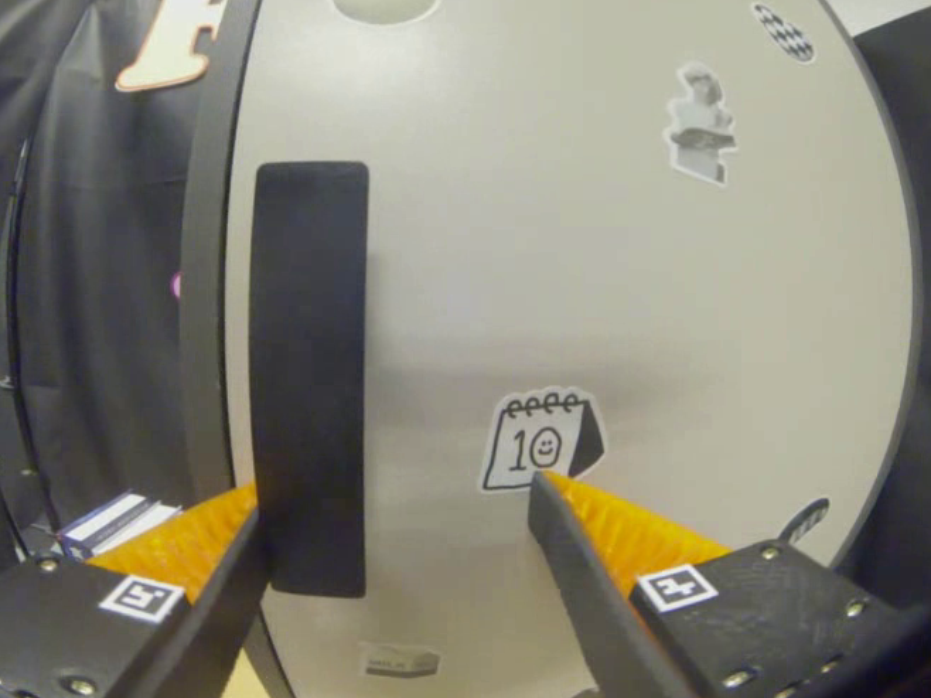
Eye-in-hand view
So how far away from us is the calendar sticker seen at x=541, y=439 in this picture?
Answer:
0.144 m.
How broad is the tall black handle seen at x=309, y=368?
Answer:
0.029 m.
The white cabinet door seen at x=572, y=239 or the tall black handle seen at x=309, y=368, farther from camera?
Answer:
The white cabinet door.
